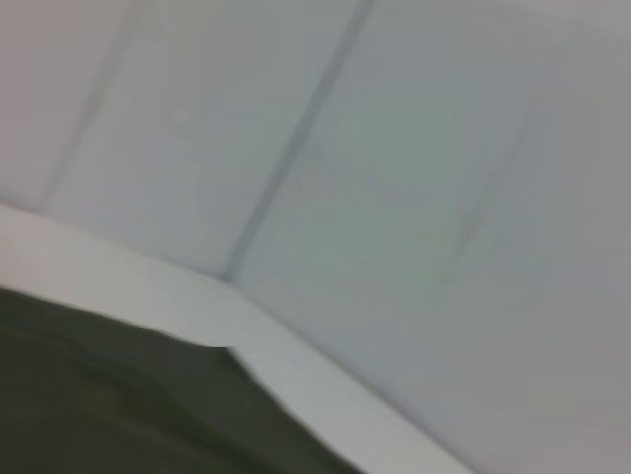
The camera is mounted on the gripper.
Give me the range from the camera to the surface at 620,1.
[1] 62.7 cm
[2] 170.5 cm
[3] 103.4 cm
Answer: [3]
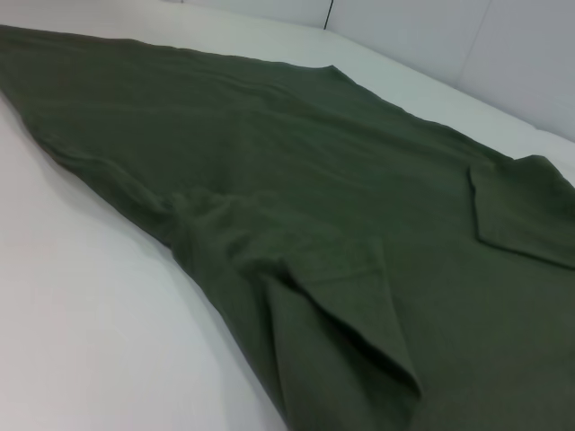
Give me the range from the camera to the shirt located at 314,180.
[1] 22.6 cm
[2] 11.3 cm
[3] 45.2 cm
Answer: [3]
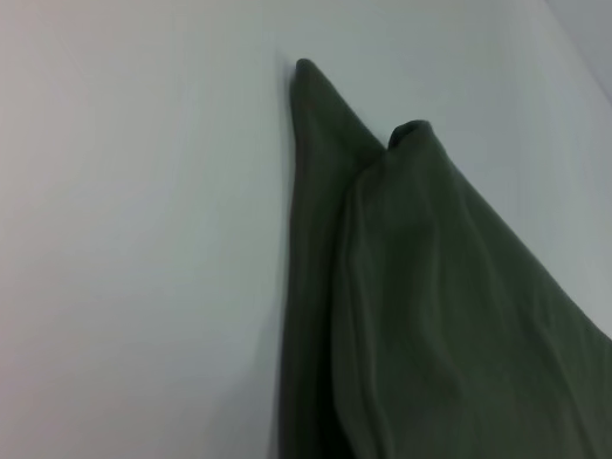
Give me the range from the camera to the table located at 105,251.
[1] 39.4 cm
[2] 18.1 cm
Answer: [2]
